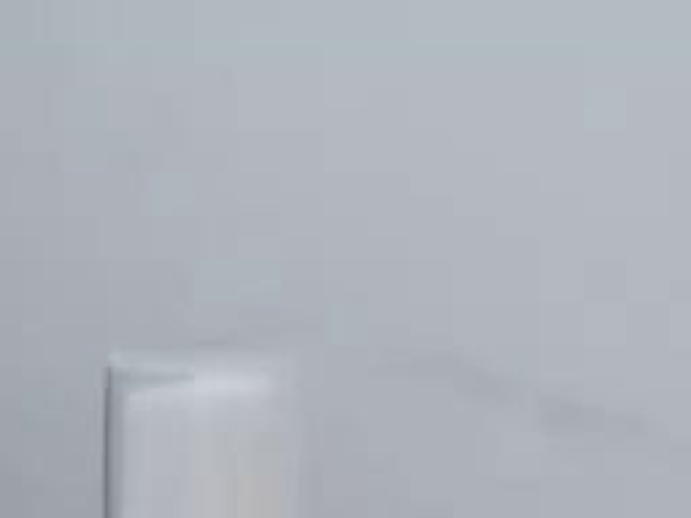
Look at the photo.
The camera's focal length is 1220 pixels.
**Question:** I'd like the distance from the camera to the spot at (112, 214). (in millimeters)
**Answer:** About 1243 mm.

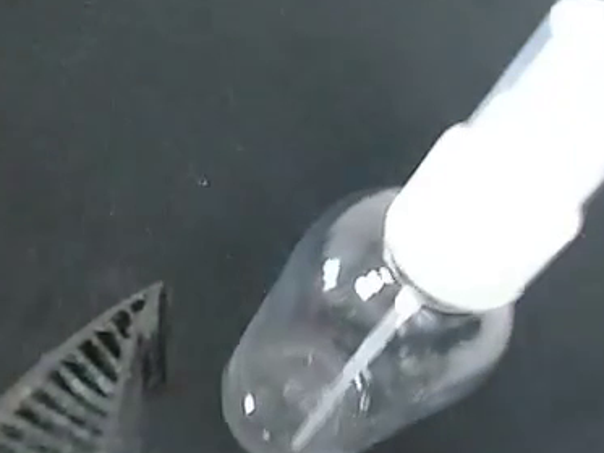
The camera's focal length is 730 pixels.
**Question:** I'd like the distance from the camera to the spot at (313, 165). (in millimeters)
**Answer:** About 236 mm.

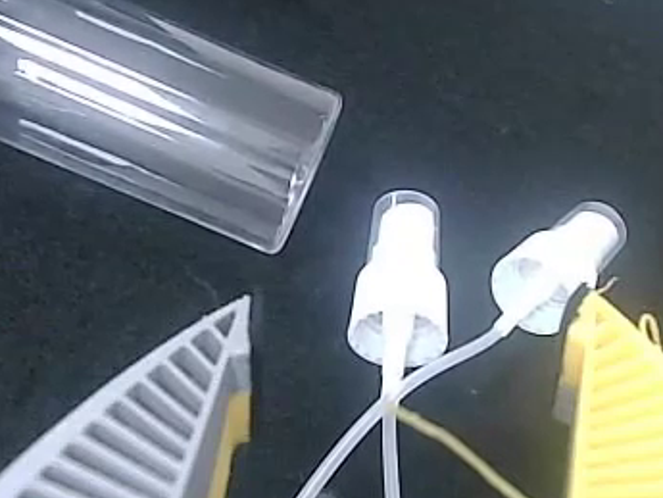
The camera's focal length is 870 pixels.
**Question:** I'd like the distance from the camera to the spot at (638, 202). (in millimeters)
**Answer:** About 287 mm.

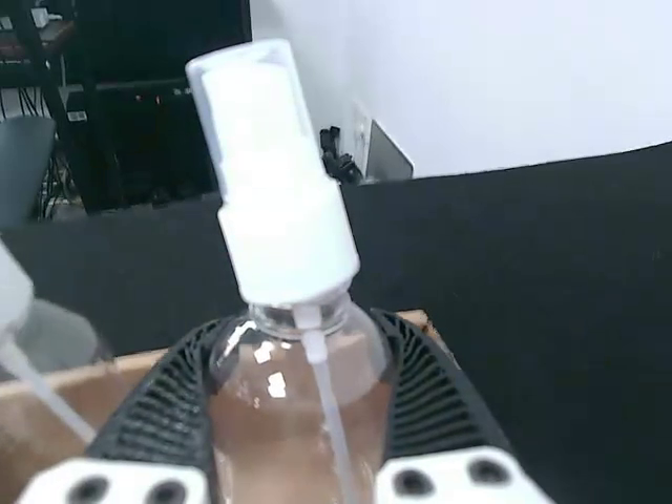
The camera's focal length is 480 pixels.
**Question:** I'd like the distance from the camera to the spot at (488, 370). (in millimeters)
**Answer:** About 211 mm.

